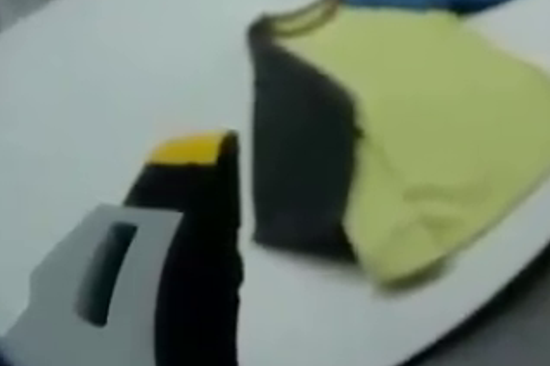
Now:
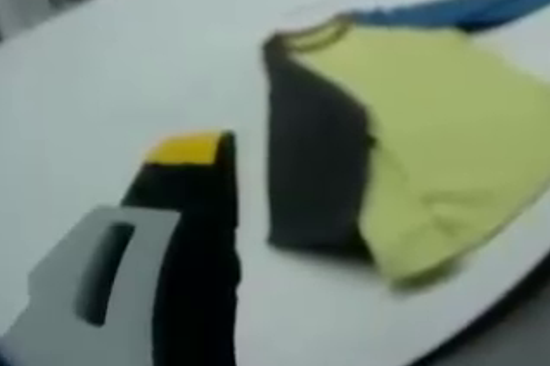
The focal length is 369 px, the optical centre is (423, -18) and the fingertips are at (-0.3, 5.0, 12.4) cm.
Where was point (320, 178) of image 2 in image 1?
[306, 173]
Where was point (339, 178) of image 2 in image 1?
[327, 173]
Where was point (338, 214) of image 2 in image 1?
[324, 211]
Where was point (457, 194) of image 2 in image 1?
[447, 190]
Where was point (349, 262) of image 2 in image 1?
[336, 262]
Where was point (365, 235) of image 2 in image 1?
[350, 233]
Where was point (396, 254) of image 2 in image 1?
[381, 253]
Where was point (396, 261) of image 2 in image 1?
[381, 260]
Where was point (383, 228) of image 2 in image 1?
[368, 226]
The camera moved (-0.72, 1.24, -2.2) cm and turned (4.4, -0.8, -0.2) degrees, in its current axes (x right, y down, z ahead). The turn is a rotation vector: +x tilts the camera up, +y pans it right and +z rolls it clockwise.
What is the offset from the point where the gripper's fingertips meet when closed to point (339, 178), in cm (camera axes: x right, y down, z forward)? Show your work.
In image 1: (327, 173)
Lens distortion: significant, but it mostly cancels in the depth
Without the rotation = (327, 173) rotated by (-4.4, 0.8, 0.2) degrees = (328, 209)
Disparity in y = 209 - 178 = 31 px
Pixels from centre = 209 - (-18) = 227 px
Depth = (focal length * move down - pixels from centre * move ahead) / disparity = (369 * 1.24 - 227 * (-2.2)) / 31 = (457.56 - (-499.4)) / 31 = 956.96 / 31 = 30.9 cm
Right of the camera: about -8.0 cm
Down from the camera: about 18.8 cm
From the fingertips = (right, down, depth) - fingertips = (-8.0, 18.8, 30.9) - (-0.3, 5.0, 12.4) = (-7.7, 13.8, 18.5) cm
Between the fingers? no
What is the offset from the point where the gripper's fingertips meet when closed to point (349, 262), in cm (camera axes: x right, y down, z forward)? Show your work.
In image 1: (336, 262)
Lens distortion: too large to triangulate
Depth by eye: about 24.5 cm
Right of the camera: about -6.4 cm
Down from the camera: about 24.2 cm
From the fingertips = (right, down, depth) - fingertips = (-6.4, 24.2, 24.5) - (-0.3, 5.0, 12.4) = (-6.1, 19.2, 12.1) cm
Between the fingers? no
